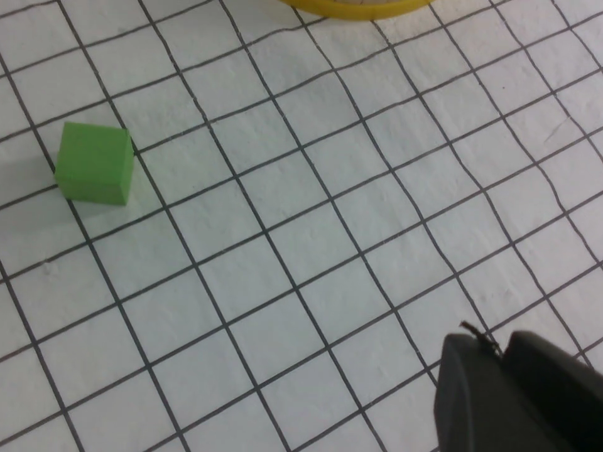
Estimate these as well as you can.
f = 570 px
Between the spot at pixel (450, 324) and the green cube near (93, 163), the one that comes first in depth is the green cube near (93, 163).
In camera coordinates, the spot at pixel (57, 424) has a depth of 302 mm.
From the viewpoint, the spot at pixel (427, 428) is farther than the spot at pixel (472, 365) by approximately 240 mm.
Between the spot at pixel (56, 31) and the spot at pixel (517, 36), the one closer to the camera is the spot at pixel (56, 31).
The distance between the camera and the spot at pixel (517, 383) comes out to 102 mm.
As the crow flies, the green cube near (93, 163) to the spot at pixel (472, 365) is 264 mm.
